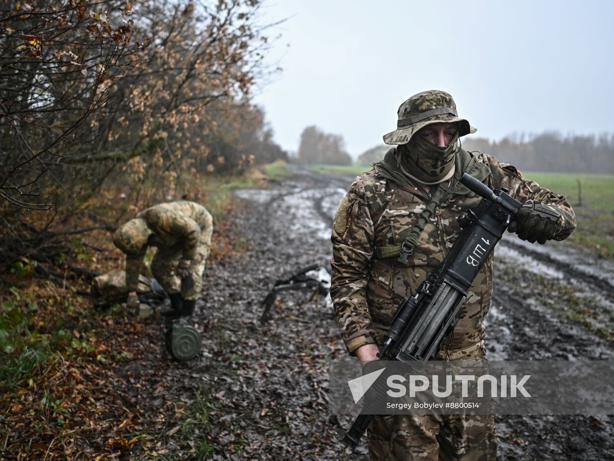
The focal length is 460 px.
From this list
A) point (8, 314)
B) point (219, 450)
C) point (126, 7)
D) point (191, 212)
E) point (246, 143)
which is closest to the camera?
point (126, 7)

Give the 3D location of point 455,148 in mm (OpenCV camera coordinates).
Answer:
(966, -529, 2988)

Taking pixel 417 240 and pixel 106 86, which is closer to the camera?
pixel 417 240

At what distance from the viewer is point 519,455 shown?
4112 mm

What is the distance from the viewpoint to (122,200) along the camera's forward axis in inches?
519

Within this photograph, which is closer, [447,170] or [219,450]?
[447,170]

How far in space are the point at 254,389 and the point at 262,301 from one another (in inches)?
120

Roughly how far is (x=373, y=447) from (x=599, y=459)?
2484mm

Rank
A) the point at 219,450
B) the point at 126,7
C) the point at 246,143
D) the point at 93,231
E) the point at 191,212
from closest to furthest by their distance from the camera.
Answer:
the point at 126,7 < the point at 219,450 < the point at 191,212 < the point at 93,231 < the point at 246,143

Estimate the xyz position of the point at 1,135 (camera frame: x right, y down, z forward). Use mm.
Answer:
(-3993, -1239, 5963)

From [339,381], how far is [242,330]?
1911 mm

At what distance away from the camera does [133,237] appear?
21.5 ft

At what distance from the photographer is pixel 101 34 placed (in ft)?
11.0

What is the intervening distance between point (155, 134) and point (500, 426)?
7819 millimetres

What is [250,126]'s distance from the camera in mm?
27782

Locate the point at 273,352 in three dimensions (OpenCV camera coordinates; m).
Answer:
(-0.46, 1.68, 6.33)

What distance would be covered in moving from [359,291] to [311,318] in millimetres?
4818

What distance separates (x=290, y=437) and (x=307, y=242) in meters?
9.53

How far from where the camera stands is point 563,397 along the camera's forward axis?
16.6ft

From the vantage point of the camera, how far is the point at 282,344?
6594mm

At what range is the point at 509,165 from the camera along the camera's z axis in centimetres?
313

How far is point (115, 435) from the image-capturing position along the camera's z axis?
4170 mm

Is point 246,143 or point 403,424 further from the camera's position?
point 246,143
